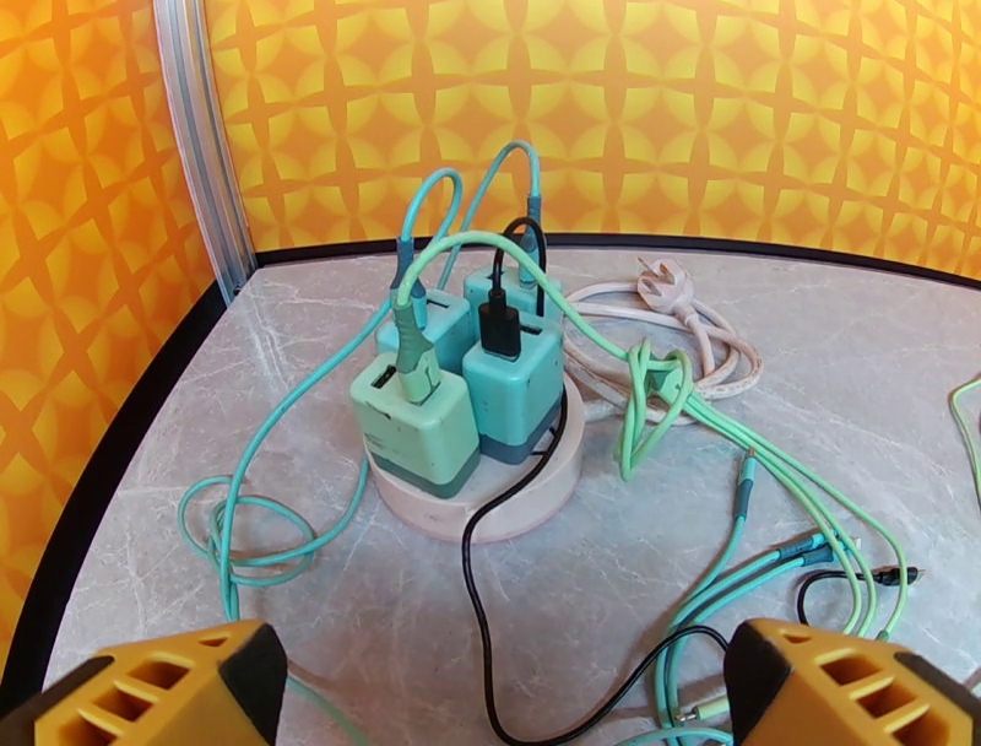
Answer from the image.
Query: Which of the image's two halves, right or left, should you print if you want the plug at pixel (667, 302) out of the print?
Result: left
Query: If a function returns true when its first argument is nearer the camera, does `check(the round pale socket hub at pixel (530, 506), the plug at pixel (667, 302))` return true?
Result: yes
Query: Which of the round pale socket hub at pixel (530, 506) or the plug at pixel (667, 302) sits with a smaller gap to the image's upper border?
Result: the plug
